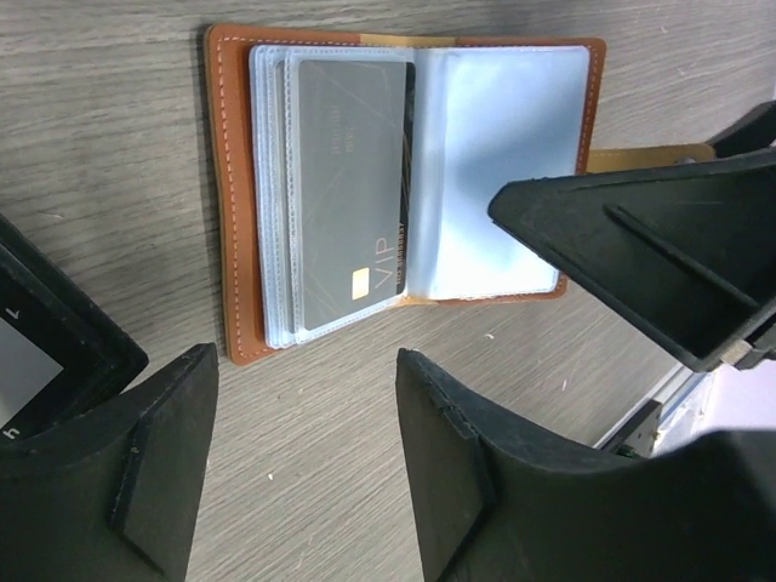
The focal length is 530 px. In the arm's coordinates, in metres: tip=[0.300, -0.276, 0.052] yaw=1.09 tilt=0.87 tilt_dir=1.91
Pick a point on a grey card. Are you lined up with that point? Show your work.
Grey card: pixel (351, 102)
Going straight down, the gripper lands at: (245, 327)
Error right in the picture ≈ 0.034 m
Error up in the picture ≈ 0.071 m
Picture right, in the arm's axes = (cos(yaw), sin(yaw)) = (cos(1.09), sin(1.09)) = (0.462, 0.887)
Picture up, in the arm's axes = (-sin(yaw), cos(yaw)) = (-0.887, 0.462)
Move = error right · picture right + error up · picture up = 0.034 · (0.462, 0.887) + 0.071 · (-0.887, 0.462) = (-0.047, 0.063) m
Target = tip + move = (0.300, -0.276) + (-0.047, 0.063) = (0.253, -0.213) m
Distance to move = √((-0.047)² + 0.063²) = 0.079 m
Lined up (within 0.02 m)? 0.079 ≥ 0.02, so no
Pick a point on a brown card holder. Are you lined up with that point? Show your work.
Brown card holder: pixel (233, 39)
Going straight down, the gripper lands at: (245, 327)
Error right in the picture ≈ -0.003 m
Error up in the picture ≈ 0.086 m
Picture right, in the arm's axes = (cos(yaw), sin(yaw)) = (cos(1.09), sin(1.09)) = (0.462, 0.887)
Picture up, in the arm's axes = (-sin(yaw), cos(yaw)) = (-0.887, 0.462)
Move = error right · picture right + error up · picture up = -0.003 · (0.462, 0.887) + 0.086 · (-0.887, 0.462) = (-0.078, 0.037) m
Target = tip + move = (0.300, -0.276) + (-0.078, 0.037) = (0.222, -0.239) m
Distance to move = √((-0.078)² + 0.037²) = 0.086 m
Lined up (within 0.02 m)? 0.086 ≥ 0.02, so no
